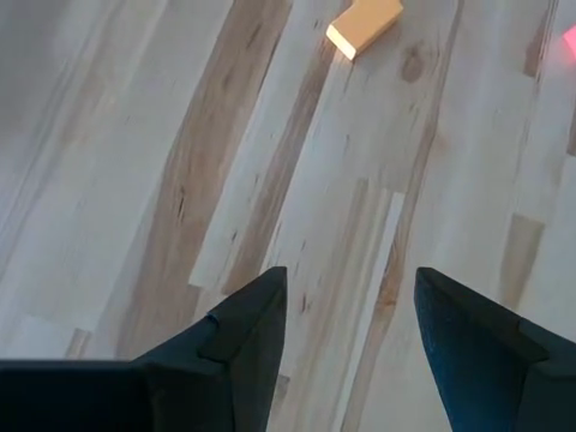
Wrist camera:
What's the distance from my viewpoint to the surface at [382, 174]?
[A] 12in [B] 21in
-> A
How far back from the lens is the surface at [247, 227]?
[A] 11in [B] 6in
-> A
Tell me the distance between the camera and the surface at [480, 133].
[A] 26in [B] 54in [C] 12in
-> C
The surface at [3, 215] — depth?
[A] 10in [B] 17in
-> A
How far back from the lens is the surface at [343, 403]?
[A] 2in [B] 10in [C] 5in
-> B
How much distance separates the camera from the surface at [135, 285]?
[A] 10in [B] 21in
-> A
